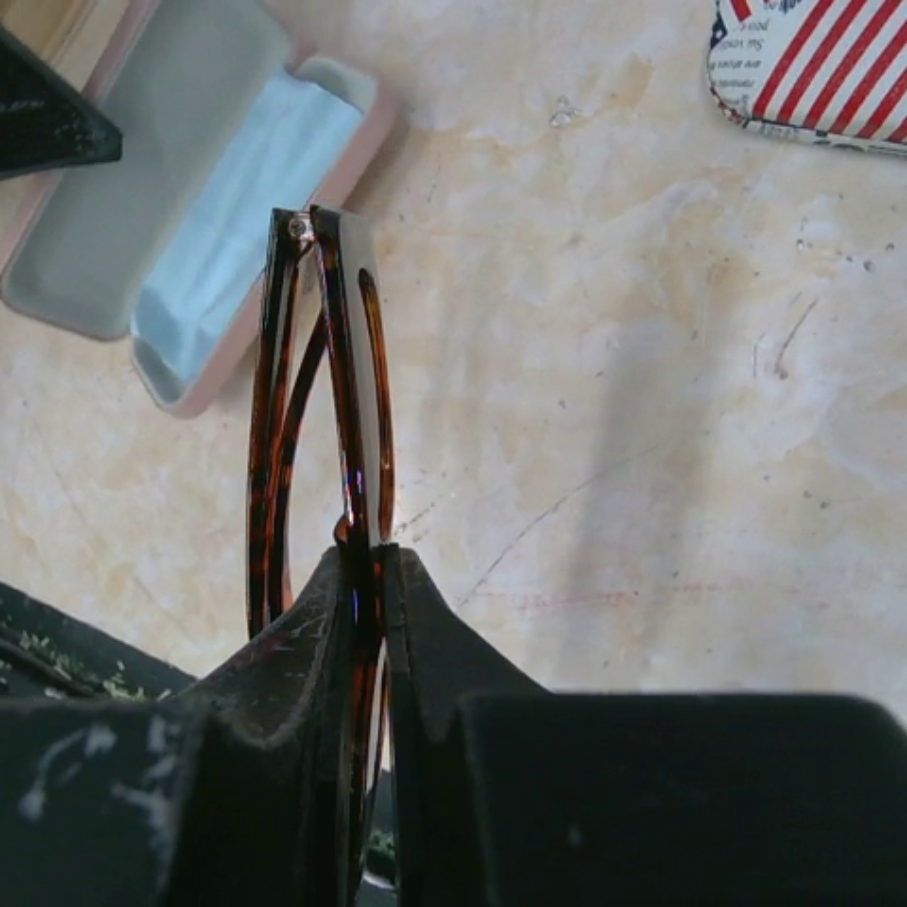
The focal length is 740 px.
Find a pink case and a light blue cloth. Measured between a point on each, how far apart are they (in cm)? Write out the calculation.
Pink case: at (184, 405), depth ≈ 33.1 cm
Light blue cloth: at (297, 127), depth ≈ 31.7 cm
Offset across the image ≈ 12.9 cm
Depth offset = 33.1 − 31.7 = 1.4 cm
Distance = √(offset across the image² + depth offset²) = √(12.9² + 1.4²) = 13.0 cm
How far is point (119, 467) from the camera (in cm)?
38.5
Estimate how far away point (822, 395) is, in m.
0.232
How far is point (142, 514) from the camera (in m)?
0.374
